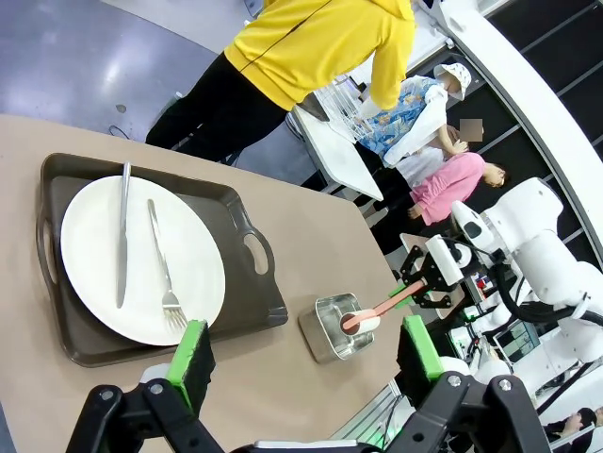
1. Tell me which of the point at 32,180 and the point at 89,78 sits nearer to the lens.
point at 32,180
2. Along the viewing direction, how far away is the point at 357,190 in centimeters? Just the number.
151
3. For the point at 216,386 and the point at 384,291, whose distance to the camera is larger?
point at 384,291
